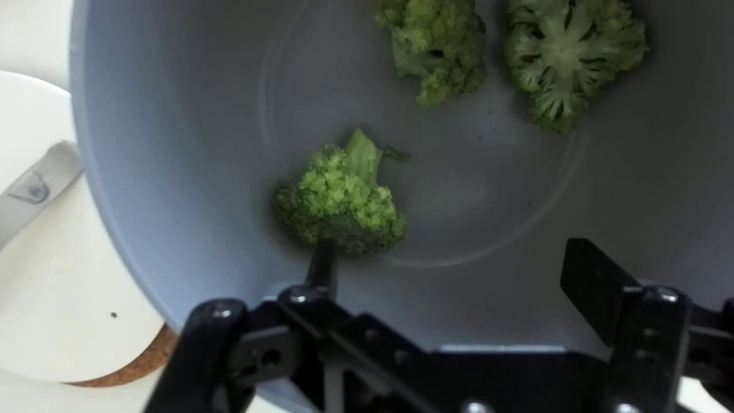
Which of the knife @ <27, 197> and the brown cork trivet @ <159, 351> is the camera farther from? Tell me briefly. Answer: The brown cork trivet is deeper.
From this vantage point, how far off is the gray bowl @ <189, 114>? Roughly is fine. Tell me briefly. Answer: I'd estimate 16 cm.
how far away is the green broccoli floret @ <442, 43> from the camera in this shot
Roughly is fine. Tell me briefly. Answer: It's roughly 17 cm from the lens.
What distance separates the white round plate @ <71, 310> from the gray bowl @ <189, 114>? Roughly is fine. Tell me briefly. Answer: Straight line: 19 cm.
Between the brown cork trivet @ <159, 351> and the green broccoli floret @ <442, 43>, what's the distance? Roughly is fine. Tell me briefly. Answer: Roughly 26 cm in a straight line.
